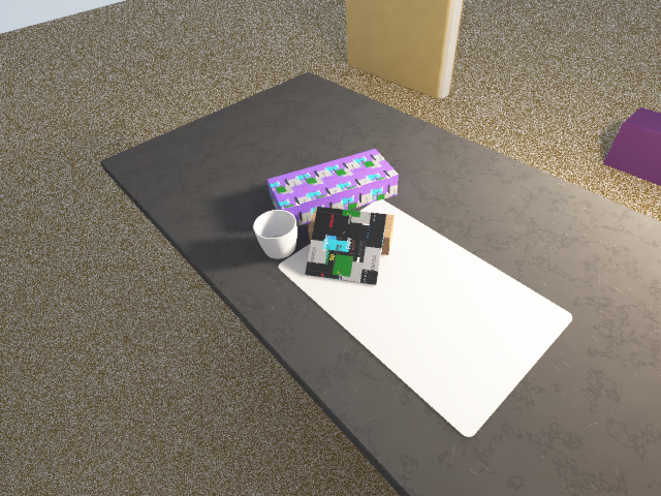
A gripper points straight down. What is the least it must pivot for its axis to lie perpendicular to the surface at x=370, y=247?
about 31 deg
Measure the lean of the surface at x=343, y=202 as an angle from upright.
about 0 deg
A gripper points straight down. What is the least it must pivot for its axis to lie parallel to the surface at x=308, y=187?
about 90 deg
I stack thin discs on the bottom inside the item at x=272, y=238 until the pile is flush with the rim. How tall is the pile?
about 5.0 centimeters
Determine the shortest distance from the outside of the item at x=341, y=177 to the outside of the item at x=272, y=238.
about 1.0 centimeters
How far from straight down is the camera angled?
about 44 deg
